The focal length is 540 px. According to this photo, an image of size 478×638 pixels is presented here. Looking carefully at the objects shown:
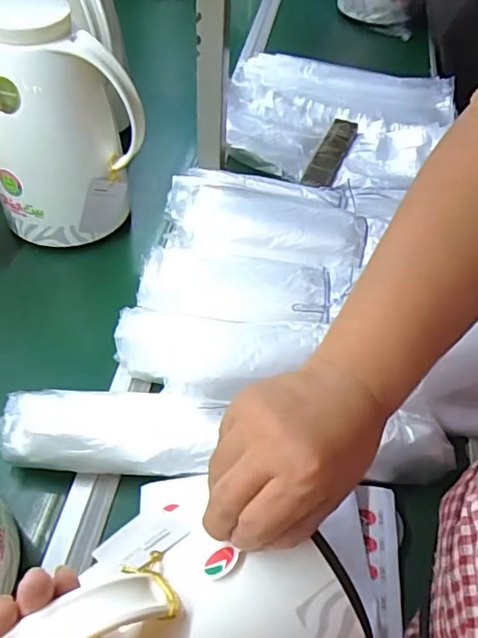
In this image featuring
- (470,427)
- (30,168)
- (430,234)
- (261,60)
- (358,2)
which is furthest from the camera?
(358,2)

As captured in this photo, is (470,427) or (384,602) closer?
(384,602)

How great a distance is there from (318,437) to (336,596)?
0.336 ft

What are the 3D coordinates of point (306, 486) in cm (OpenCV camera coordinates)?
(3.2, 8.0, 25.1)

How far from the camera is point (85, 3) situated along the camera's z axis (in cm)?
69.6

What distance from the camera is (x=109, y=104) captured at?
60.1 cm

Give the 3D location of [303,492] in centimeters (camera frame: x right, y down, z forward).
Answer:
(3.1, 8.2, 25.1)

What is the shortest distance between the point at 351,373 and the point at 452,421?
0.954 ft

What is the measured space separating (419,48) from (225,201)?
0.841m

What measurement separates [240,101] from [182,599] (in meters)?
0.743

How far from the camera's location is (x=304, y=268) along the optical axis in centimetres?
54.4

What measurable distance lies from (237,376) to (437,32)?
38.24 inches

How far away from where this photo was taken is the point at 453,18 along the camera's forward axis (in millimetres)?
1080

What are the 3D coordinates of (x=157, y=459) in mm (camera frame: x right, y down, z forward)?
(-72, 124, 466)

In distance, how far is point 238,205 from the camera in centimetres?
59.1

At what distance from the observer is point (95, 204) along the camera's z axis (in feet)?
2.128

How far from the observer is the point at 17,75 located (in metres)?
0.571

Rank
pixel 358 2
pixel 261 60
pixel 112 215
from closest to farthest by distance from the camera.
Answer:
pixel 112 215 → pixel 261 60 → pixel 358 2

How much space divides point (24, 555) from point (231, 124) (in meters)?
0.631

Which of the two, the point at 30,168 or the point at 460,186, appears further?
the point at 30,168

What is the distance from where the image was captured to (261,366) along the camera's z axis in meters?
0.470

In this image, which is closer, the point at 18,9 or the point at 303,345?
the point at 303,345

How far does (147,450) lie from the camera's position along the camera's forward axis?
465 millimetres
